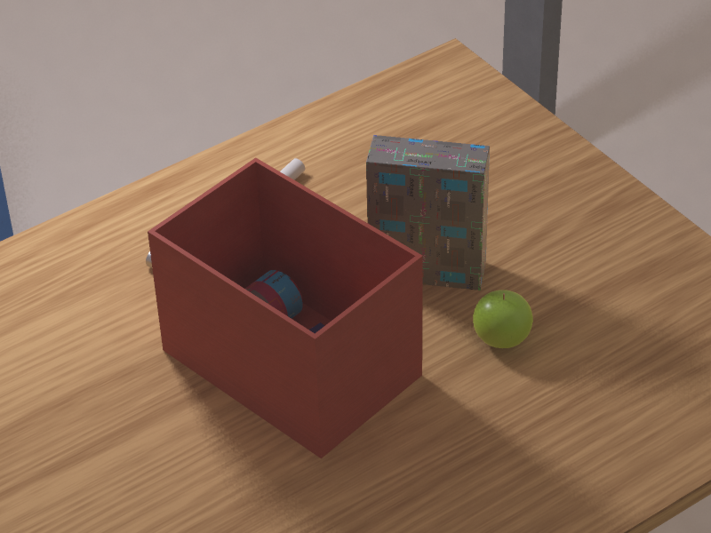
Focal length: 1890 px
Is the camera closer to the box @ 433,204 than to the point at 106,127? True or false? Answer: True.
please estimate depth for the point at 474,265
Reply in plain English. Answer: Maybe 2.65 m.
The point at 279,435 is less than 4 m from camera, true? True or false? Answer: True.
